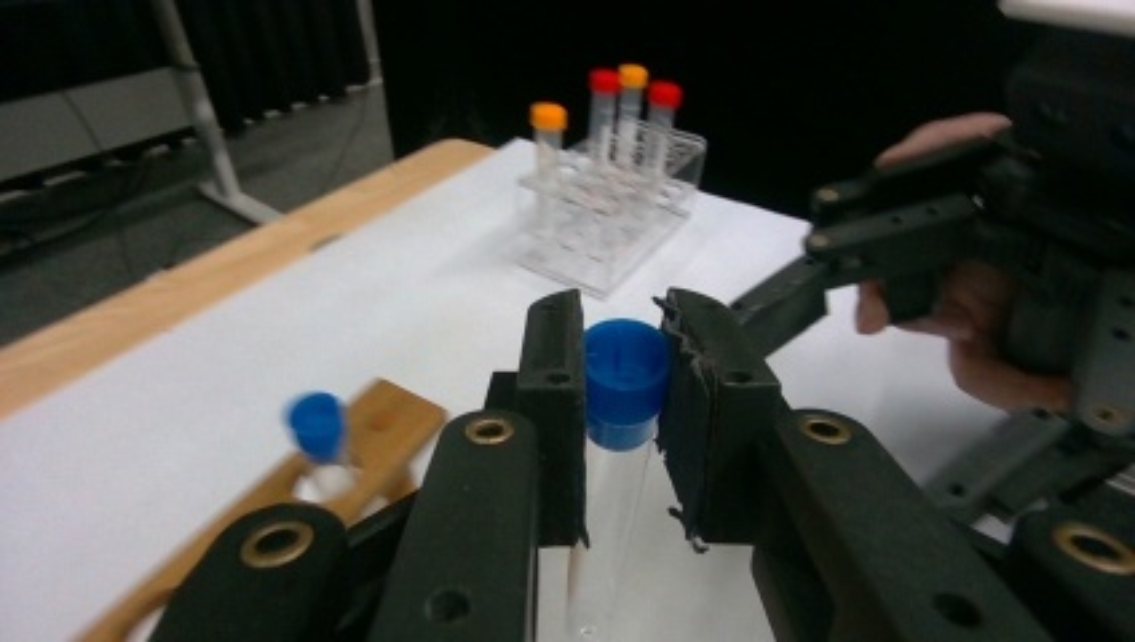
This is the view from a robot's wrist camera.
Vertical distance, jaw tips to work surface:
180 millimeters
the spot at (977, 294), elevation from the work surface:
141 millimeters
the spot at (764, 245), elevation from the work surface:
0 millimeters
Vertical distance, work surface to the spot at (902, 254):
162 millimeters
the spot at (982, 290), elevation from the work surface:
144 millimeters
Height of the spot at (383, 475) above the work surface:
84 millimeters
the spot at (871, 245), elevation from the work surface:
164 millimeters
